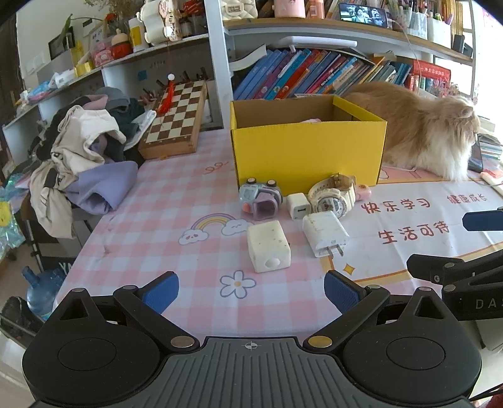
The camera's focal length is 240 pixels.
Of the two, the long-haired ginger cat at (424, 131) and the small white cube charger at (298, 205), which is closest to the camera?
That's the small white cube charger.
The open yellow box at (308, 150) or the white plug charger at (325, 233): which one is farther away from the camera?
The open yellow box is further away.
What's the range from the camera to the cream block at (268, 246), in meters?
Approximately 0.248m.
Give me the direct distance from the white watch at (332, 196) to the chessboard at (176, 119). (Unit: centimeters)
About 45.3cm, straight-line.
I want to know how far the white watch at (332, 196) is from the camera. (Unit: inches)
The camera is 11.2in from the white watch at (332, 196).
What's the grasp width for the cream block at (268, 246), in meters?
Around 0.043m, I'd say.
